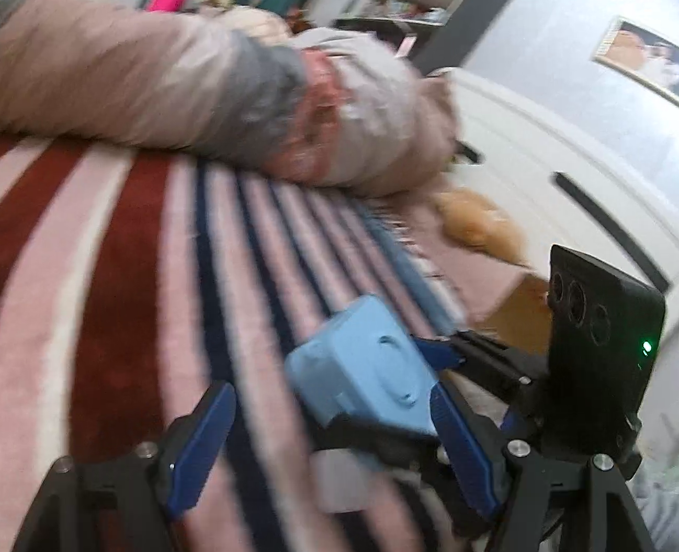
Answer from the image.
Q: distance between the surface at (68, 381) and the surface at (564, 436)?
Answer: Roughly 295 millimetres.
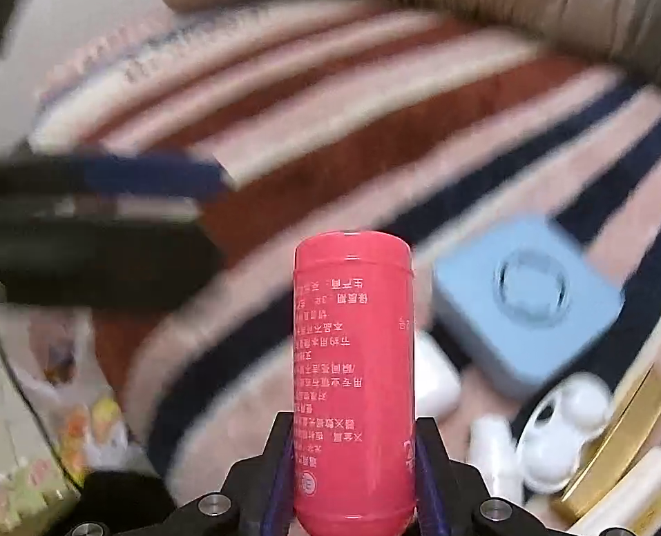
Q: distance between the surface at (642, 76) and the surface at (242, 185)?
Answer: Roughly 517 millimetres.
